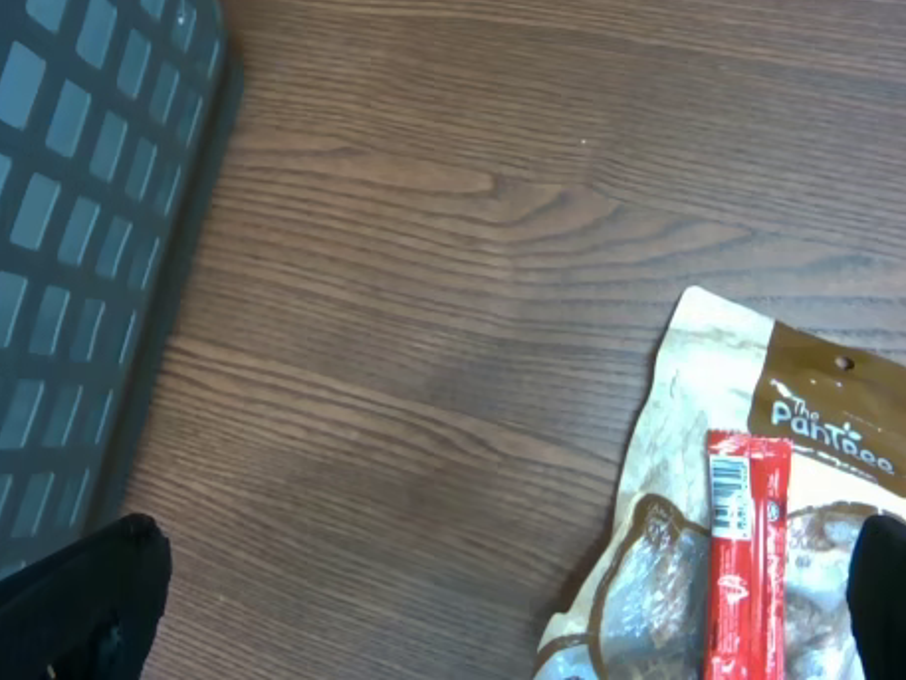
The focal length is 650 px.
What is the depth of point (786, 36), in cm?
33.0
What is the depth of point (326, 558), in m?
0.311
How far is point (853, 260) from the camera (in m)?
0.305
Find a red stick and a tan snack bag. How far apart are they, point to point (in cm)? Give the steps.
Red stick: at (750, 460), depth ≈ 26.1 cm
Tan snack bag: at (905, 449), depth ≈ 27.1 cm
Offset across the image ≈ 7.0 cm
Depth offset = 27.1 − 26.1 = 1.0 cm
Total distance = √(offset across the image² + depth offset²) = √(7.0² + 1.0²) = 7.1 cm
